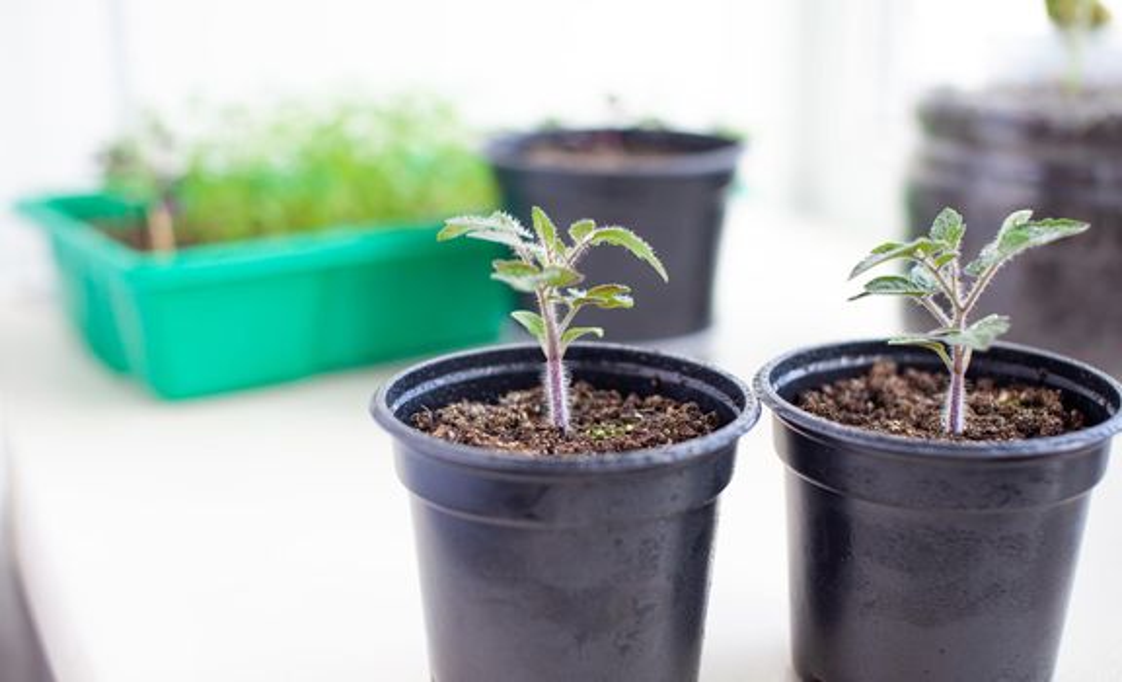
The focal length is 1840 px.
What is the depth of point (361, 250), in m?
0.73
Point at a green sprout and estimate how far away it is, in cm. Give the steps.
Pixel: (957, 289)
Opposite edges: (943, 427), (1017, 211)
Size in the image = √((1017 − 943)² + (427 − 211)²) = 228 px
Physical size ≈ 6.1 cm
Depth = focal length × physical size ÷ size in the image = 1840 × 6.1 ÷ 228 = 49.2 cm
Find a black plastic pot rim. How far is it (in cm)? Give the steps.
Pixel: (561, 460)
Opposite edges: (374, 417), (752, 425)
Size in the image = √((752 − 374)² + (425 − 417)²) = 378 px
Physical size ≈ 9.5 cm
Depth = focal length × physical size ÷ size in the image = 1840 × 9.5 ÷ 378 = 46.2 cm
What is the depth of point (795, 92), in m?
1.00
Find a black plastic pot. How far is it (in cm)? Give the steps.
Pixel: (637, 205)
Opposite edges: (509, 135), (711, 277)
Size in the image = √((711 − 509)² + (277 − 135)²) = 247 px
Physical size ≈ 9.7 cm
Depth = focal length × physical size ÷ size in the image = 1840 × 9.7 ÷ 247 = 72.3 cm
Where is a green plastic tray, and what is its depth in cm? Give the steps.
Pixel: (265, 301)
Opposite edges: (63, 293), (511, 304)
Size in the image = √((511 − 63)² + (304 − 293)²) = 448 px
Physical size ≈ 17.7 cm
Depth = focal length × physical size ÷ size in the image = 1840 × 17.7 ÷ 448 = 72.7 cm
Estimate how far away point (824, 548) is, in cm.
49.9
